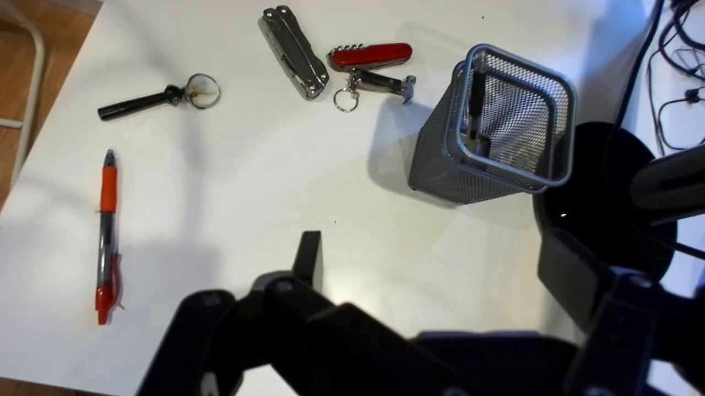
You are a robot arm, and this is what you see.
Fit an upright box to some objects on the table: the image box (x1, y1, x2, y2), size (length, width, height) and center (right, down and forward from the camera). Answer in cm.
- mesh pencil holder: [408, 45, 576, 204], [10.9, 9.0, 13.2], [11.3, -5.0, 36.9] cm

